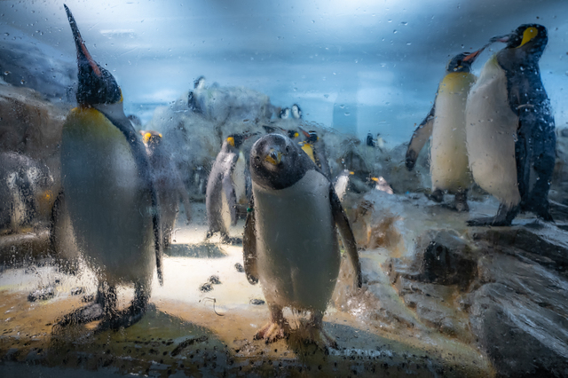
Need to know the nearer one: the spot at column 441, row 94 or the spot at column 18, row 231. spot at column 441, row 94
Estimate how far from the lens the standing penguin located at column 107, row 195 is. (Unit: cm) 100.8
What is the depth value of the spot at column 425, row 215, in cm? 97.3
